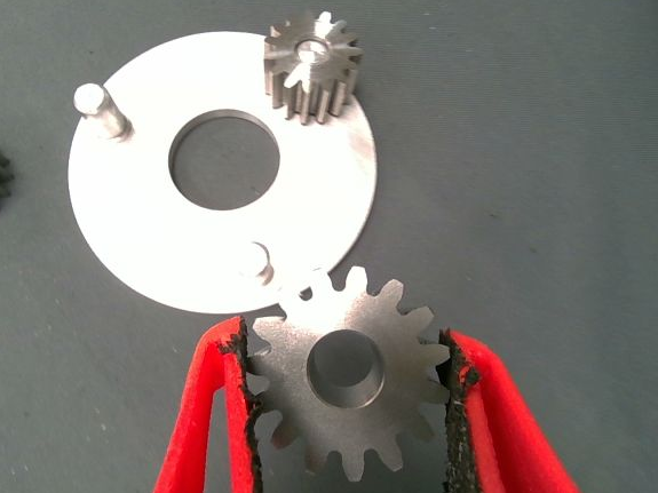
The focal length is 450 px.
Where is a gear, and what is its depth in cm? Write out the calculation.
Position in the image: (349, 419)
Opposite edges: (325, 274), (375, 450)
Size in the image = √((375 − 325)² + (450 − 274)²) = 183 px
Real size ≈ 3.5 cm
Depth = focal length × real size / size in the image = 450 × 3.5 / 183 = 8.6 cm
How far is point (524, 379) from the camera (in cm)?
18.9
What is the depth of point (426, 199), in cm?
20.6
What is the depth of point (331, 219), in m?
0.19
